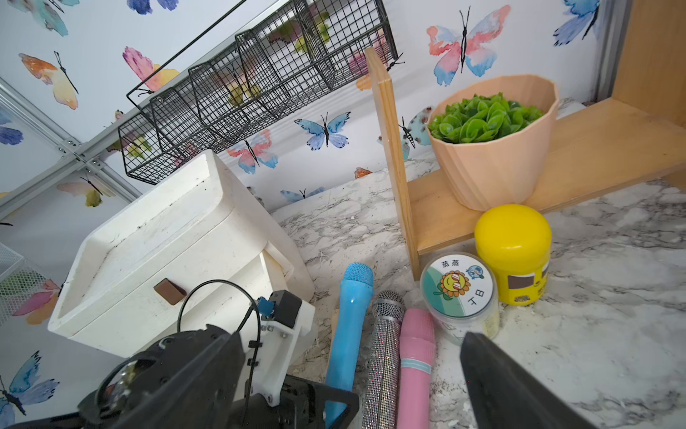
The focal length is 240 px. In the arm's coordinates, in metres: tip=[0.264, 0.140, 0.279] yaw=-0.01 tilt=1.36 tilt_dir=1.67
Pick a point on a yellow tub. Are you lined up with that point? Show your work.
Yellow tub: at (513, 248)
Going straight down, the gripper lands: below the image
Error right in the image ≈ 0.121 m
Error up in the image ≈ 0.135 m
Image right, in the arm's axes = (cos(yaw), sin(yaw)) = (cos(-0.01), sin(-0.01)) = (1.000, -0.010)
Image up, in the arm's axes = (-sin(yaw), cos(yaw)) = (0.010, 1.000)
Move = error right * image right + error up * image up = 0.121 * (1.000, -0.010) + 0.135 * (0.010, 1.000) = (0.122, 0.134) m
New position = tip + move = (0.264, 0.140) + (0.122, 0.134) = (0.386, 0.274) m
Length of the move = sqrt(0.122^2 + 0.134^2) = 0.181 m
Lined up (within 0.02 m)? 0.181 >= 0.02, so no
